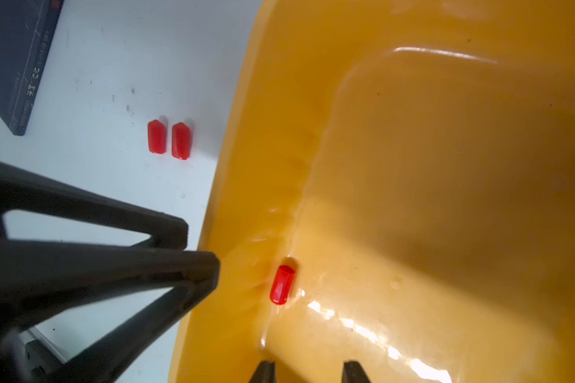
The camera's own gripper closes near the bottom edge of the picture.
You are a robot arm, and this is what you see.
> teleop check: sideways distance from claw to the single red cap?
13 millimeters to the left
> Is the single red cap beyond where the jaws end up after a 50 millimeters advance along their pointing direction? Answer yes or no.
yes
